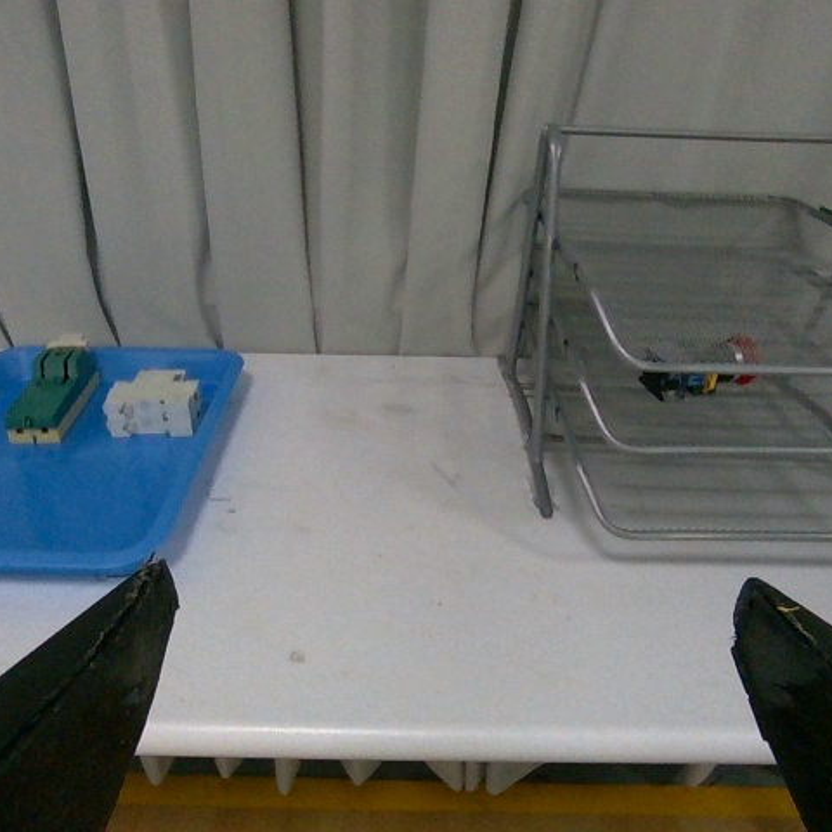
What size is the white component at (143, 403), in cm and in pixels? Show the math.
Physical size ≈ 8.1 cm
Opposite edges: (104, 404), (199, 402)
Apparent size = √((199 - 104)² + (404 - 402)²) = 95 px
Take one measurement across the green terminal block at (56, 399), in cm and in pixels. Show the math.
Physical size ≈ 5.3 cm
Opposite edges: (28, 384), (80, 412)
Apparent size = √((80 - 28)² + (412 - 384)²) = 59 px
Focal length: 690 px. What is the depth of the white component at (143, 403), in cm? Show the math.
Depth = focal length × physical size / apparent size = 690 × 8.1 / 95 = 58.8 cm
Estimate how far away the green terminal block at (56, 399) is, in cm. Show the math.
Depth = focal length × physical size / apparent size = 690 × 5.3 / 59 = 62.0 cm
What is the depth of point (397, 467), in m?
0.583
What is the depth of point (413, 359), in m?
0.760
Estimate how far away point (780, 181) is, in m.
0.646
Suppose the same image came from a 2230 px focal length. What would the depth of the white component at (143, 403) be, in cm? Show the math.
Depth = focal length × physical size / apparent size = 2230 × 8.1 / 95 = 190.1 cm
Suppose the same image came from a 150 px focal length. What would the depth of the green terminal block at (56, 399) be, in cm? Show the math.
Depth = focal length × physical size / apparent size = 150 × 5.3 / 59 = 13.5 cm
